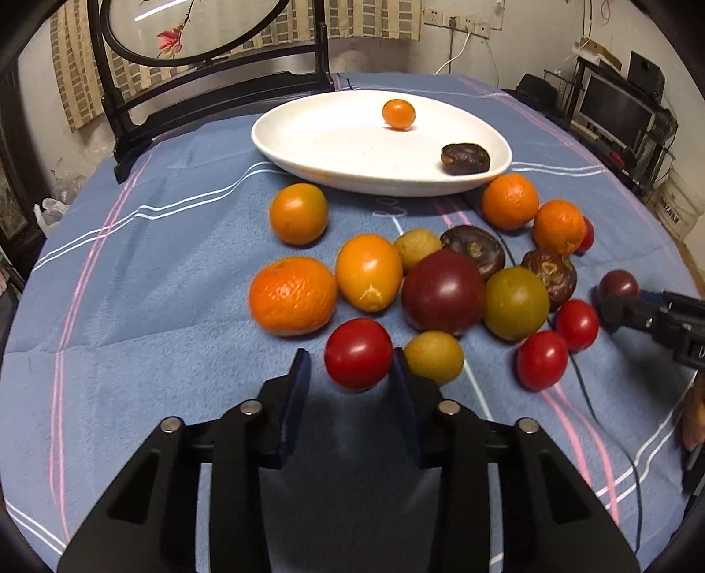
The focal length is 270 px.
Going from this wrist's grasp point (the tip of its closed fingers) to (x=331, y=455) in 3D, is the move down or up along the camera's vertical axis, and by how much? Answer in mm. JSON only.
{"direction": "down", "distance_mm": 35}

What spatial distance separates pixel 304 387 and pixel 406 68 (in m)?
1.23

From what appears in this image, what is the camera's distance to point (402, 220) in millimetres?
181

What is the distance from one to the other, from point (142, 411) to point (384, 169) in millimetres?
246

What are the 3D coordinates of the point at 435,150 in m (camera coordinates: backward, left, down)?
(-0.239, -0.088, -0.141)

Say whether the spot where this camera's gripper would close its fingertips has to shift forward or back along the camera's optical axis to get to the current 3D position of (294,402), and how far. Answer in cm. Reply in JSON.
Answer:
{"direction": "back", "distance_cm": 4.2}

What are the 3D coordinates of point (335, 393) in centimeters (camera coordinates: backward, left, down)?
(-11.6, 0.6, 4.7)

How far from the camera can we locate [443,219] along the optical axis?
182mm

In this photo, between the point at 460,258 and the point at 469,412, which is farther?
the point at 460,258

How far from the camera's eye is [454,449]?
0.06m

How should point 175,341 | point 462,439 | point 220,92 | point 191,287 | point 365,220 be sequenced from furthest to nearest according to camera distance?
point 220,92, point 365,220, point 191,287, point 175,341, point 462,439

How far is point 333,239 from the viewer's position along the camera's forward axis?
0.17 metres

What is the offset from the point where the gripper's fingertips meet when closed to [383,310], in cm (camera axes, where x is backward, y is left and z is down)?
(-1.1, -1.9, -2.4)

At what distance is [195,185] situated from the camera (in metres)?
0.22

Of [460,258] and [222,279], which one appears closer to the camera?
[460,258]

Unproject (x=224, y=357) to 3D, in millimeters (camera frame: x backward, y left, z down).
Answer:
(-126, 64, 35)

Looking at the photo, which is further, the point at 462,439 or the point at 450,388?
the point at 450,388

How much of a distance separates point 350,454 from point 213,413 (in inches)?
2.64

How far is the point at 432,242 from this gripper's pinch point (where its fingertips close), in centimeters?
7.8

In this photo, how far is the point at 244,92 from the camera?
12.06 inches

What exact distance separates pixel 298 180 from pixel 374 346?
0.16 m

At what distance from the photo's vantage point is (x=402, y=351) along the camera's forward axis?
0.11 m

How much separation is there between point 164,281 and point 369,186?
0.498 ft

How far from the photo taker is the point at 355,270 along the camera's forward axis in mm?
125

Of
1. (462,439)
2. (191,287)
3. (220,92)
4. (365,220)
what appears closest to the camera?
(462,439)

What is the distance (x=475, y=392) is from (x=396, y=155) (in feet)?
0.69

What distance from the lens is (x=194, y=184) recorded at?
0.23 m
